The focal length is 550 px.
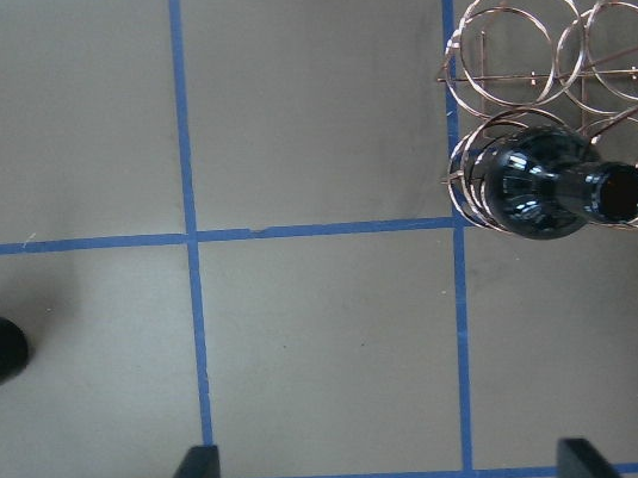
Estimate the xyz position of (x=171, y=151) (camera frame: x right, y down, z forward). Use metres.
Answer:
(-0.135, -0.080, 0.513)

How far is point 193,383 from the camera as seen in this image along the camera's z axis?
1.734ft

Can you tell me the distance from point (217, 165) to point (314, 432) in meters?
0.27

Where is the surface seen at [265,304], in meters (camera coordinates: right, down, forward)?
(-0.050, 0.061, 0.516)

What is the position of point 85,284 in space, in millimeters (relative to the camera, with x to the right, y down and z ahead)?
(-220, 43, 530)

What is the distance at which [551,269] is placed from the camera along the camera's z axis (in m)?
0.49

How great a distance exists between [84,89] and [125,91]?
0.04m

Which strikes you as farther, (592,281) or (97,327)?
(97,327)

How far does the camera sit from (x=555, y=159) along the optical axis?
1.015 ft

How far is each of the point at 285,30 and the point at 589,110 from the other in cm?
26.7

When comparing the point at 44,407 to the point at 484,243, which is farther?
the point at 44,407

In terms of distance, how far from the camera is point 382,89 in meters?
0.49

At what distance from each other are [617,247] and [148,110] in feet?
1.45

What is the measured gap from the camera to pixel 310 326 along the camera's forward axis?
0.52m

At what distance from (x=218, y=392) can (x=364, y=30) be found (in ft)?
1.18

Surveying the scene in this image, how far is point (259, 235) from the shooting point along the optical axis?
51.2 cm

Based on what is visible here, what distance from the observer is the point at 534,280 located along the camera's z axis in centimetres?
49.3

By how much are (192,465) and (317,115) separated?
40.3cm

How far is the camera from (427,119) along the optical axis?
490 mm

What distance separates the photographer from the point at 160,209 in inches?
20.38

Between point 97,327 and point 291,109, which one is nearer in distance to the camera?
point 291,109
